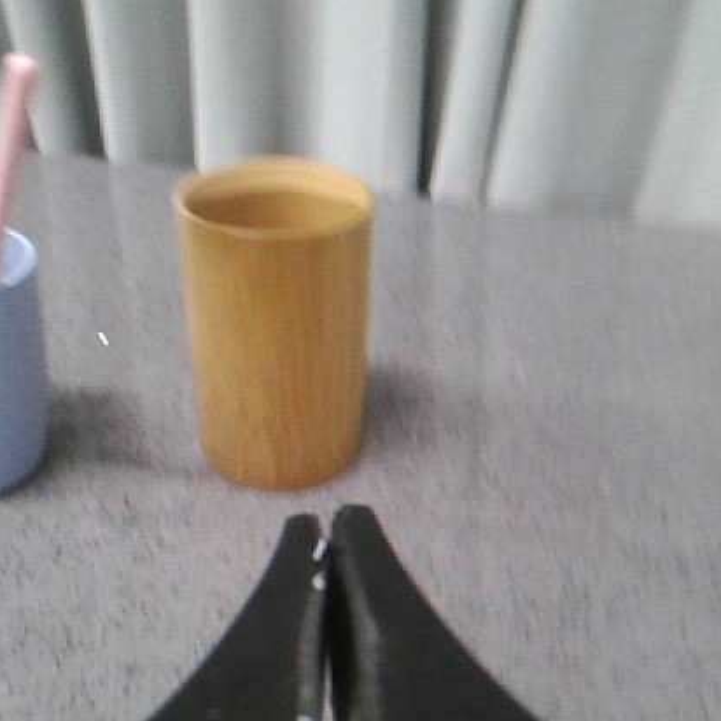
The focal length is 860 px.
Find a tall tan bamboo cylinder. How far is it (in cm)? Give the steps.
Location: (265, 391)
Edges: (269, 159), (303, 486)
Apparent size = sqrt((303 - 269)^2 + (486 - 159)^2) = 329 px
Real size ≈ 14.8 cm
Distance = focal length * real size / apparent size = 860 * 14.8 / 329 = 38.7 cm
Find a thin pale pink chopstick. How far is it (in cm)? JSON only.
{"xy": [20, 67], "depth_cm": 25.5}
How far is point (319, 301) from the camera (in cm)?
34.1
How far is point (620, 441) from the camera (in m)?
0.432
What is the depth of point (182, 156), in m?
0.760
